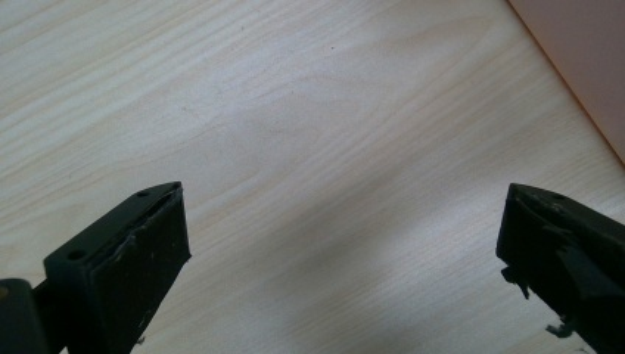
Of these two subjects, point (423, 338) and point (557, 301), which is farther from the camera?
point (423, 338)

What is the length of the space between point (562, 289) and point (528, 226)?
15 millimetres

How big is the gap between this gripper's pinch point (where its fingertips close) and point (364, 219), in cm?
3.8

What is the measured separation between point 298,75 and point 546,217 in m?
0.114

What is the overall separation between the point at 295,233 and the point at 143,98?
0.099 m

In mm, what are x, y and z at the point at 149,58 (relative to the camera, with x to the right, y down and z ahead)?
(-79, -58, 155)

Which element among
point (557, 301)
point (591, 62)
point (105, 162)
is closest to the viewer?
point (557, 301)

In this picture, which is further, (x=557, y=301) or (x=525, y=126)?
(x=525, y=126)

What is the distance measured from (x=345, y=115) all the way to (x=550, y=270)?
0.100m

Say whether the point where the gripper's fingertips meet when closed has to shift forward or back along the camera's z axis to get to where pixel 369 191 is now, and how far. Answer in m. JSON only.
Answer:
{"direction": "forward", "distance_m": 0.034}

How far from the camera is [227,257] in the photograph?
0.490ft

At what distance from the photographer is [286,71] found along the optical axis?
15.1 centimetres

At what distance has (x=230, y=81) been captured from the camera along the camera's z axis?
0.501 feet

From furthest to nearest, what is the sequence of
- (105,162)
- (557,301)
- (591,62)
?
(105,162), (591,62), (557,301)

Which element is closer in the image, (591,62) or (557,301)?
(557,301)

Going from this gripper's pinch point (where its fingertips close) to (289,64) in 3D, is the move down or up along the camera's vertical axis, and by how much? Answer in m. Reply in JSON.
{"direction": "up", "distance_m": 0.061}

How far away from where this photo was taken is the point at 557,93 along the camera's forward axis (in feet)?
0.475

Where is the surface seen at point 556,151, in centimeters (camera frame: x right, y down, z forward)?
(11.1, -1.2, 14.4)

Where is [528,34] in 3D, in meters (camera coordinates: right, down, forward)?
(0.100, -0.066, 0.146)

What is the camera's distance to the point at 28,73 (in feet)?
0.519

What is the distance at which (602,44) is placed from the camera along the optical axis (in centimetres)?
12.0

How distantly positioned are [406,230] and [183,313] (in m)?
0.111

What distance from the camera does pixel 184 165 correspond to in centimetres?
15.2

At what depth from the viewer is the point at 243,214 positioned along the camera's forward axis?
15.0 cm

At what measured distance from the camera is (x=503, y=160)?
0.475ft

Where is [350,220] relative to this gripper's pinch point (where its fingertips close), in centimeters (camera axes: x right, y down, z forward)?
(0.8, 1.2, 3.4)

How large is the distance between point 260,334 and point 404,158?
0.105 m
